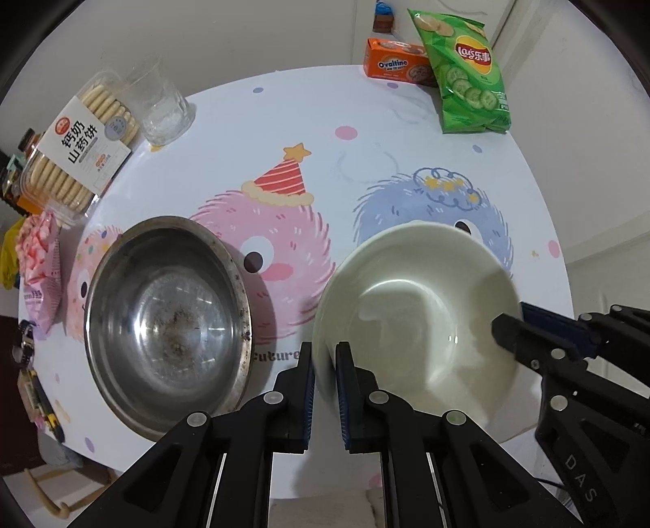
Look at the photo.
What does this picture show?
A black gripper reaches over a table with a cartoon monster design, holding a metal bowl, a pale bowl, snack packages and a few other items.
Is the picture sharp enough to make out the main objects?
Yes, the main objects are clear and reasonably sharp.
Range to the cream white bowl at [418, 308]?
~158 mm.
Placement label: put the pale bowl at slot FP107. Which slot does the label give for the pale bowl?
The label gives slot FP107.
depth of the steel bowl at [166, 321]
~209 mm.
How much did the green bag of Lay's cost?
Can't tell from the photo.
